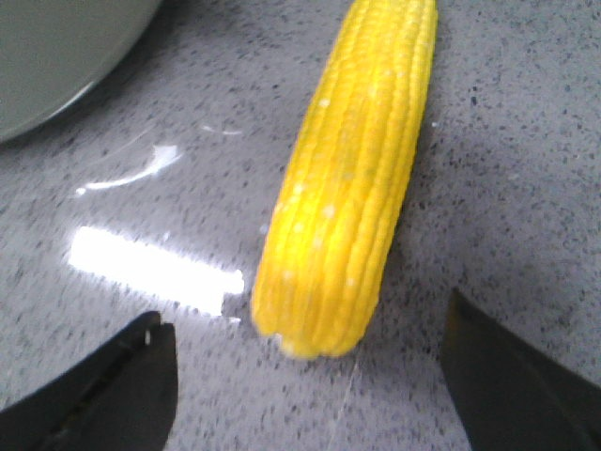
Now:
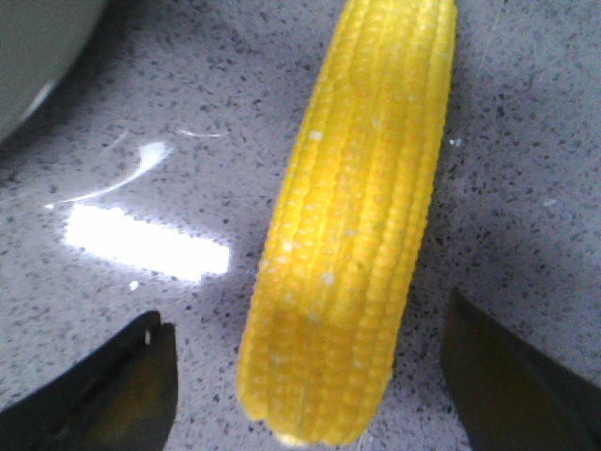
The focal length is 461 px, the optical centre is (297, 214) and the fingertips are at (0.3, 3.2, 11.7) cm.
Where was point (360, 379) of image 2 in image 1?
[352, 295]
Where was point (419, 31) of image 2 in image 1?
[407, 25]
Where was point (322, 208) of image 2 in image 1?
[327, 156]
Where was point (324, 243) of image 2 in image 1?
[327, 183]
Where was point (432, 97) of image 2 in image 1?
[416, 76]
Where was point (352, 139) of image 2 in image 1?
[352, 104]
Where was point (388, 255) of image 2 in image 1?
[377, 196]
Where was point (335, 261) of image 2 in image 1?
[335, 197]
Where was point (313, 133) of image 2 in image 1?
[322, 101]
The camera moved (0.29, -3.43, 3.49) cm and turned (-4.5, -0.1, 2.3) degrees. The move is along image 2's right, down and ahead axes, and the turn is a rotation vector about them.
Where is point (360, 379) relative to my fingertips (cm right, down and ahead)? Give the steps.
In image 1: (352, 295)
Lens distortion: small
Without the rotation = (352, 295) rotated by (4.5, 0.1, -2.3) degrees = (355, 256)
Parallax in y = 256 − 379 = -123 px
Pixels from centre = 256 − 214 = 42 px
Depth = (focal length × move down − pixels from centre × move ahead) / parallax = (461 × (-3.43) − 42 × 3.49) / (-123) = (-1581.23 − 146.58) / (-123) = -1727.81 / (-123) = 14.0 cm
Right of the camera = (x − centre x) × depth / focal length = (360 − 297) × 14.0 / 461 = 1.9 cm
Down from the camera = (y − centre y) × depth / focal length = (379 − 214) × 14.0 / 461 = 5.0 cm
Offset = (right, down, depth) − fingertips = (1.9, 5.0, 14.0) − (0.3, 3.2, 11.7) = (1.6, 1.8, 2.3) cm
If I closed now, would that point be between the fingertips? no
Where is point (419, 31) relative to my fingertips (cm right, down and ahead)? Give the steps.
In image 1: (407, 25)
Lens distortion: small
Without the rotation = (407, 25) rotated by (4.5, 0.1, -2.3) degrees = (403, -23)
Parallax in y = -23 − 31 = -54 px
Pixels from centre = -23 − 214 = -237 px
Depth = (focal length × move down − pixels from centre × move ahead) / parallax = (461 × (-3.43) − (-237) × 3.49) / (-54) = (-1581.23 − (-827.13)) / (-54) = -754.1 / (-54) = 14.0 cm
Right of the camera = (x − centre x) × depth / focal length = (419 − 297) × 14.0 / 461 = 3.7 cm
Down from the camera = (y − centre y) × depth / focal length = (31 − 214) × 14.0 / 461 = -5.6 cm
Offset = (right, down, depth) − fingertips = (3.7, -5.6, 14.0) − (0.3, 3.2, 11.7) = (3.4, -8.8, 2.3) cm
If I closed now, would that point be between the fingertips? no
